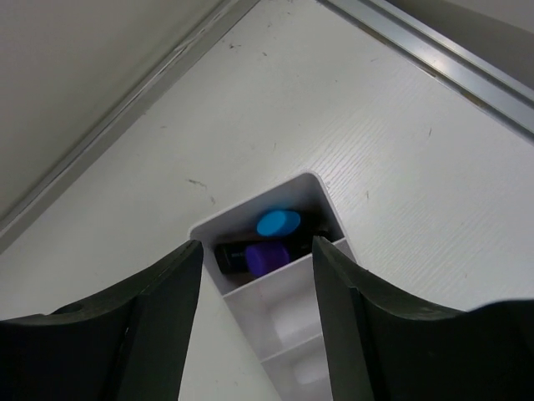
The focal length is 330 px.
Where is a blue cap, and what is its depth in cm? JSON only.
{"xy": [279, 223], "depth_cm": 23.5}
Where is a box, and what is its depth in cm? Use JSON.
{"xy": [273, 307], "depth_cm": 32.6}
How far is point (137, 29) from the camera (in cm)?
38.6
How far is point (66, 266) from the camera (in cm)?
37.9
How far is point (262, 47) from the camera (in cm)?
40.0
